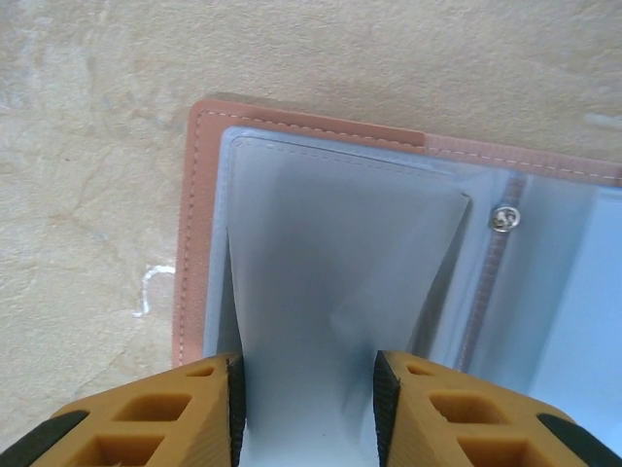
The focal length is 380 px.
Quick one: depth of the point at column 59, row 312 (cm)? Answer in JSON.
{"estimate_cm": 12.3}
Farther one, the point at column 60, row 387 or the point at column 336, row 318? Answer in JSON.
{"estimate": "point at column 60, row 387"}
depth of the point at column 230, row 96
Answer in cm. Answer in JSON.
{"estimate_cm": 9.8}
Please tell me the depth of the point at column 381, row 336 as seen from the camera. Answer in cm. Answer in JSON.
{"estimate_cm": 9.7}
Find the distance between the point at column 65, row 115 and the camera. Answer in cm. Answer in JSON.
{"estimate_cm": 10.6}
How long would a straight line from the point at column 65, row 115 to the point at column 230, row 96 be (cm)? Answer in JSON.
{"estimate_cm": 4.9}
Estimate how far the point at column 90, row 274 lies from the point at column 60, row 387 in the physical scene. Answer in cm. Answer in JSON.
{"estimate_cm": 4.6}
